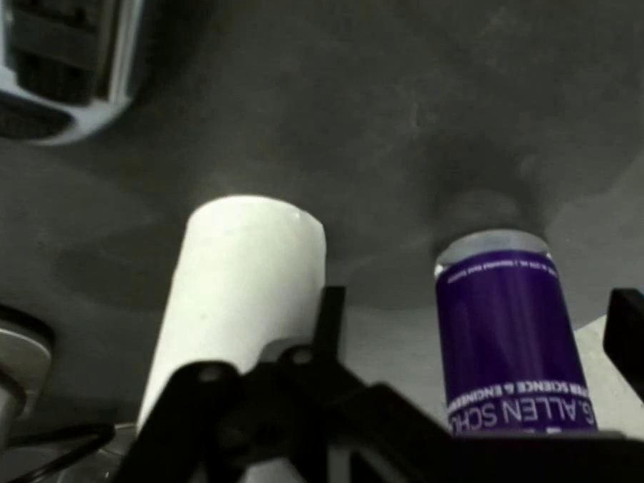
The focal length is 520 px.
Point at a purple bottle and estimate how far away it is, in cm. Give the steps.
Position in the image: (512, 333)
Edges: (441, 350), (573, 337)
Size in pixels = √((573 − 441)² + (350 − 337)²) = 133 px
Actual size ≈ 4.8 cm
Distance = focal length × actual size / size in pixels = 520 × 4.8 / 133 = 18.8 cm
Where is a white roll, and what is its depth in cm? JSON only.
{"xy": [239, 282], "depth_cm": 16.3}
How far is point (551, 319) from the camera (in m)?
0.19
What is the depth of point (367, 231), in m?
0.21
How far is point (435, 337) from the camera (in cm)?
29.5
